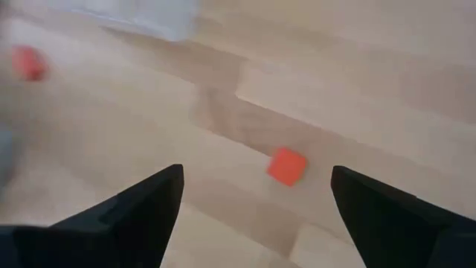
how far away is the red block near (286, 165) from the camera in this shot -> Close to 0.258 meters.
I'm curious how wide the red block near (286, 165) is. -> 0.037 meters or so.
